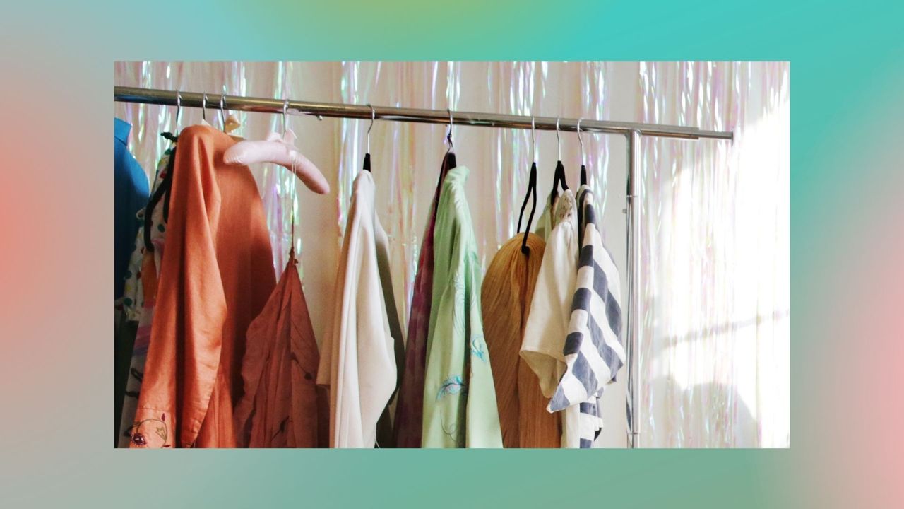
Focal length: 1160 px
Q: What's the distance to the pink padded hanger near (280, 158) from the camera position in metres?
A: 2.10m
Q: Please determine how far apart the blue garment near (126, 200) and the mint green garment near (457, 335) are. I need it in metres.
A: 0.69m
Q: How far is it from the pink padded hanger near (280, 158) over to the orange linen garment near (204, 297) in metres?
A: 0.29m
